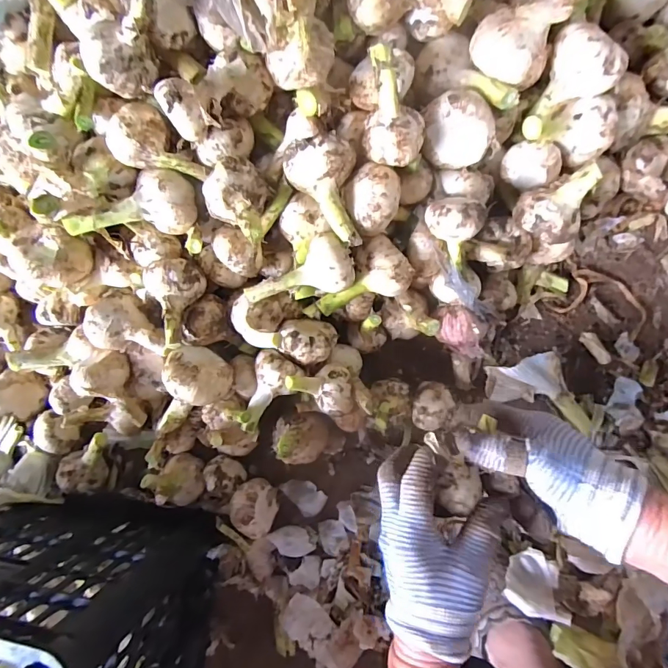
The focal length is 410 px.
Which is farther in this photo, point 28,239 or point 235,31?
point 28,239

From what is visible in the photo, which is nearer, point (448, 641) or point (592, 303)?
point (448, 641)

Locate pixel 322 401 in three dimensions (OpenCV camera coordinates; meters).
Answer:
(-0.011, 0.067, 0.401)

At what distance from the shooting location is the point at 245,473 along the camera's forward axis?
1.517 ft

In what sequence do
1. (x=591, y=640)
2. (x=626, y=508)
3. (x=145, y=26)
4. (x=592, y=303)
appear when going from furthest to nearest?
1. (x=592, y=303)
2. (x=591, y=640)
3. (x=145, y=26)
4. (x=626, y=508)

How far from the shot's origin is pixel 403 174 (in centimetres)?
36.5

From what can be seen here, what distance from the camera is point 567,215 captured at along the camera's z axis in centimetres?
36.0

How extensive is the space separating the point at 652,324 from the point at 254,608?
0.534 meters

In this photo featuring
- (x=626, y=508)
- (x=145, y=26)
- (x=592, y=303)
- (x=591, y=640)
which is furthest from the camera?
(x=592, y=303)

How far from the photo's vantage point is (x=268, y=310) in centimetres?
40.5

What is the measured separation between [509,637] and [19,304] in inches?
26.14

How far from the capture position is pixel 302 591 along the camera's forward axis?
0.446 meters

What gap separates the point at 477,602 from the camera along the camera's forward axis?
0.874 ft

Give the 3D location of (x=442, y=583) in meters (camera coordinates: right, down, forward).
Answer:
(0.071, 0.163, 0.267)

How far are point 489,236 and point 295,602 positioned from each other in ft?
1.406

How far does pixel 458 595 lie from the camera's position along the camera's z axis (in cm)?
26.5

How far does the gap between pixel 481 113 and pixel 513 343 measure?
0.237m

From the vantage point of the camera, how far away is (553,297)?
1.459 ft

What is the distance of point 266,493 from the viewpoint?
43.8cm

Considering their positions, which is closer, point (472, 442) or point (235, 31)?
point (472, 442)

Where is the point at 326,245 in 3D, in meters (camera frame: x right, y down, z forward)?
(-0.007, -0.077, 0.354)

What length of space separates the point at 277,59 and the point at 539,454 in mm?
359

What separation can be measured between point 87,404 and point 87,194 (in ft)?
0.822
